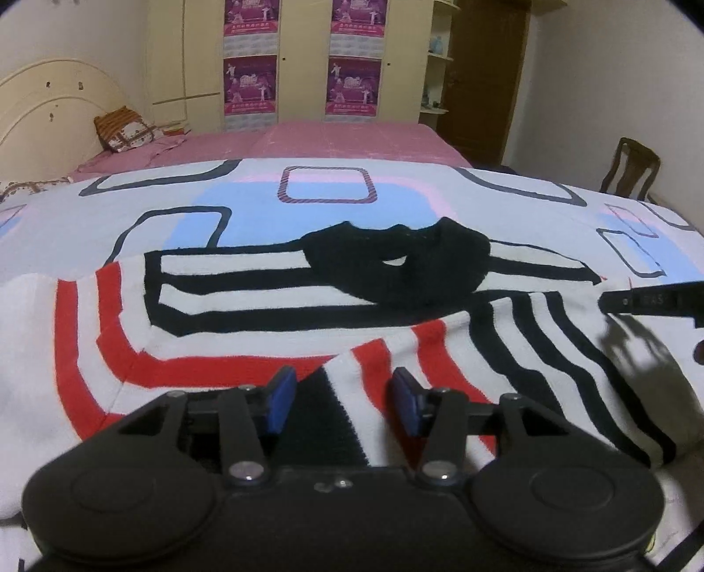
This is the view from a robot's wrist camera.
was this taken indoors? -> yes, it's indoors
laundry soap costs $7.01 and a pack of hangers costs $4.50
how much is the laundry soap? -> the laundry soap is $7.01.
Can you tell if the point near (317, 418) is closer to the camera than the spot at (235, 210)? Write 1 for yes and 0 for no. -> 1
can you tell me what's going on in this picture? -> a black gripper is in front of a striped knit top laid out on a patterned sheet, with a bedroom behind it.
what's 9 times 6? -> it's 54
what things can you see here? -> there's a striped top, a patterned sheet, a pink bed, a pillow, cabinets with posters, a door, a chair and a black gripper.
